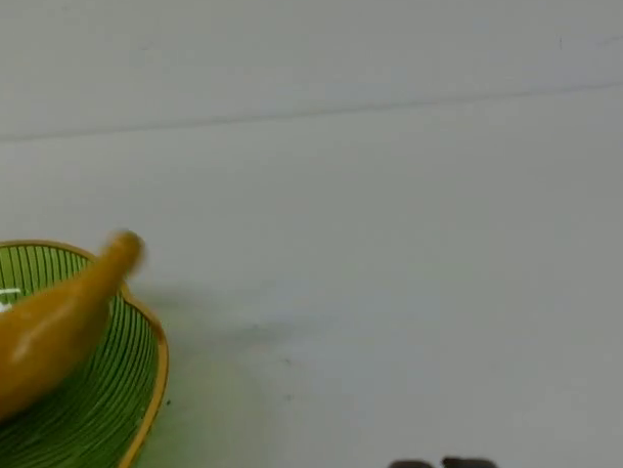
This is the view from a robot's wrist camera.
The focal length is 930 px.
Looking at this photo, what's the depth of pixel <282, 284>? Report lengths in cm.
48.6 centimeters
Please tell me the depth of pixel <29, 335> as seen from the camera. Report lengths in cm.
39.5 centimeters
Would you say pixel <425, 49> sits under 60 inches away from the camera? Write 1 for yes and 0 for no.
1
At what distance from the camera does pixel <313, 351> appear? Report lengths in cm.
43.7 centimeters
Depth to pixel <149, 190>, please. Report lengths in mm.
586 millimeters
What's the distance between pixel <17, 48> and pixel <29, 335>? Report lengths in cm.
29.4 centimeters
